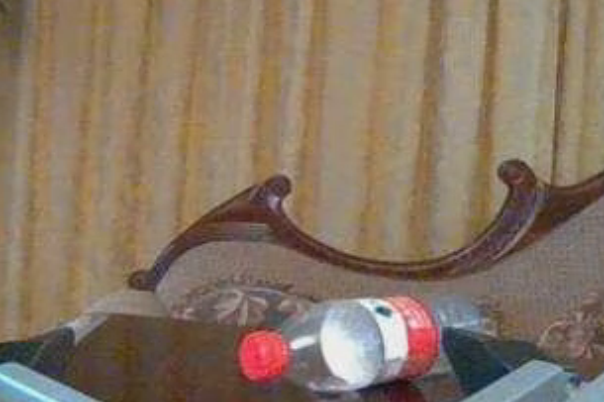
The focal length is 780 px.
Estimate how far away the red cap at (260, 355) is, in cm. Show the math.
True size: about 3.3 cm
Endpoints: (238, 355), (288, 355)
Size in the image = 288 - 238 = 50 px
Depth = focal length * true size / size in the image = 780 * 3.3 / 50 = 51.5 cm
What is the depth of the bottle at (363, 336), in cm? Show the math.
True size: about 6.2 cm
Endpoints: (359, 297), (369, 385)
Size in the image = sqrt((369 - 359)^2 + (385 - 297)^2) = 89 px
Depth = focal length * true size / size in the image = 780 * 6.2 / 89 = 54.3 cm
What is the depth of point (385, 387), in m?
0.56
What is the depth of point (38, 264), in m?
2.50
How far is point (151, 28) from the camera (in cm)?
245.5
